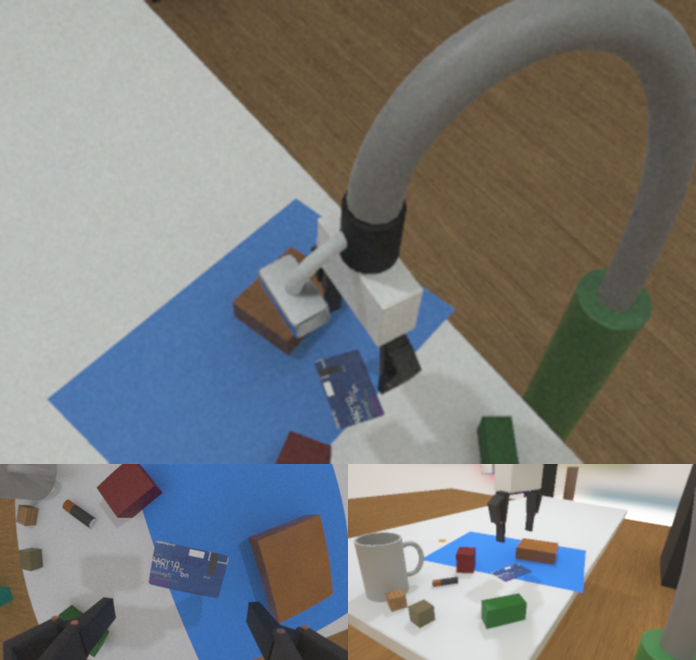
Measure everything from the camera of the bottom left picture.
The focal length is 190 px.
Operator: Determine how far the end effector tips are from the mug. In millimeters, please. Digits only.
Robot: 223
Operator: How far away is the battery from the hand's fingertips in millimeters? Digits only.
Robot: 167
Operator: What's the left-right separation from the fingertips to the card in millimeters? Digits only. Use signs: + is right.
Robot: 3
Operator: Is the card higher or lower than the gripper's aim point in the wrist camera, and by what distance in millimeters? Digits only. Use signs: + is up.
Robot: 6
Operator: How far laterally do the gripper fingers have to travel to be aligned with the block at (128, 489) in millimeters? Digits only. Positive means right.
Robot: -48
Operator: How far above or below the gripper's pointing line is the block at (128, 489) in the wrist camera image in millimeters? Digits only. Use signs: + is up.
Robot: 92
